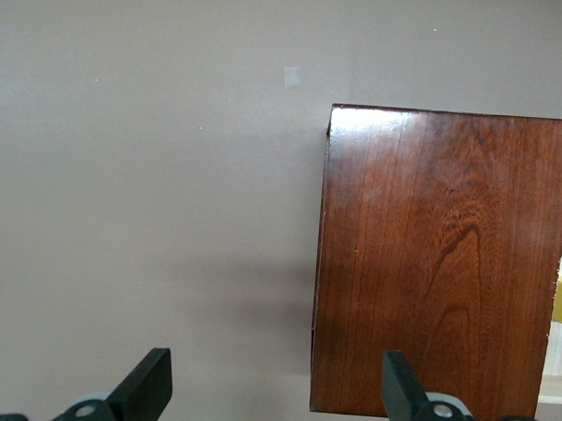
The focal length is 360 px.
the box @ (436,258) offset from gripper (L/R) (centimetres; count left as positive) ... -15.5
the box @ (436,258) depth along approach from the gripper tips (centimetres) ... 21.8
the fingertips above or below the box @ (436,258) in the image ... below
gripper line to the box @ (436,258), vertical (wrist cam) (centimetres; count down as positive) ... -0.7
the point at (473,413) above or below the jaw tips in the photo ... below
